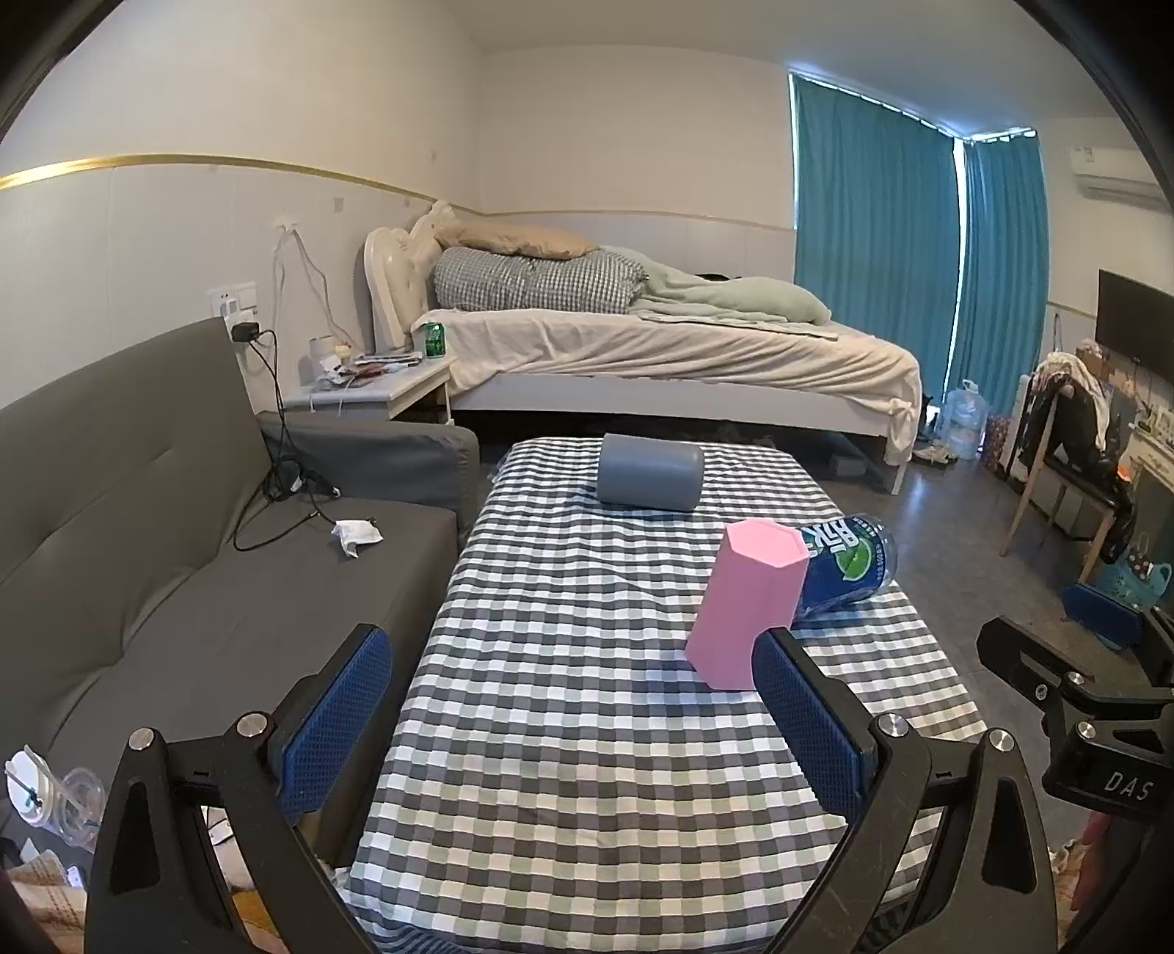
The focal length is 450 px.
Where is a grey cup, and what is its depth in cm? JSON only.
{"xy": [650, 472], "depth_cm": 43.1}
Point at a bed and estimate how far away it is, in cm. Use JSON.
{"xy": [661, 346], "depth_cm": 146.5}
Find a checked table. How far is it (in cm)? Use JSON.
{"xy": [588, 734], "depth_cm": 23.2}
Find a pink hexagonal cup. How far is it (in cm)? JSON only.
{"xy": [742, 602], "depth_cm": 23.6}
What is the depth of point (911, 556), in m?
1.20
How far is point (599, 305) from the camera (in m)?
1.56
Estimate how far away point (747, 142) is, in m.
2.15
